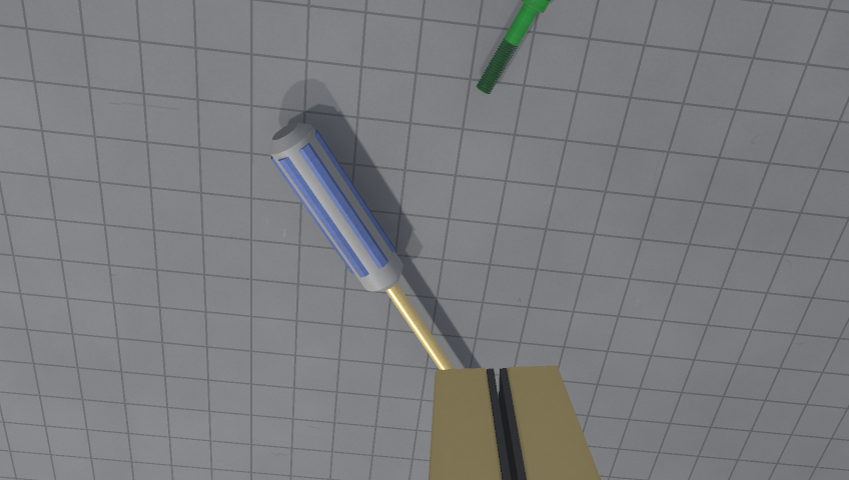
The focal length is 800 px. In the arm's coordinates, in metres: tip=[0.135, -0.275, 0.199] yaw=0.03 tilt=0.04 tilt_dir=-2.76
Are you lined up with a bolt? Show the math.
Bolt: at (511, 43)
Going straight down, the gripper lands at: (463, 48)
Offset right in the image ≈ 0.013 m
Offset up in the image ≈ 0.004 m
Image right, in the arm's axes = (cos(yaw), sin(yaw)) = (cos(0.03), sin(0.03)) = (1.000, 0.030)
Image up, in the arm's axes = (-sin(yaw), cos(yaw)) = (-0.030, 1.000)
Move = offset right × image right + offset up × image up = 0.013 × (1.000, 0.030) + 0.004 × (-0.030, 1.000) = (0.013, 0.004) m
Target = tip + move = (0.135, -0.275) + (0.013, 0.004) = (0.148, -0.271) m
Distance to move = √(0.013² + 0.004²) = 0.014 m
Lined up (within 0.02 m)? 0.014 < 0.02, so yes
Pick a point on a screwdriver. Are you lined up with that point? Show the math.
Screwdriver: at (345, 220)
Going straight down, the gripper lands at: (463, 48)
Offset right in the image ≈ -0.036 m
Offset up in the image ≈ -0.049 m
Image right, in the arm's axes = (cos(yaw), sin(yaw)) = (cos(0.03), sin(0.03)) = (1.000, 0.030)
Image up, in the arm's axes = (-sin(yaw), cos(yaw)) = (-0.030, 1.000)
Move = offset right × image right + offset up × image up = -0.036 × (1.000, 0.030) + (-0.049) × (-0.030, 1.000) = (-0.035, -0.050) m
Target = tip + move = (0.135, -0.275) + (-0.035, -0.050) = (0.100, -0.325) m
Distance to move = √((-0.035)² + (-0.050)²) = 0.061 m
Lined up (within 0.02 m)? 0.061 ≥ 0.02, so no
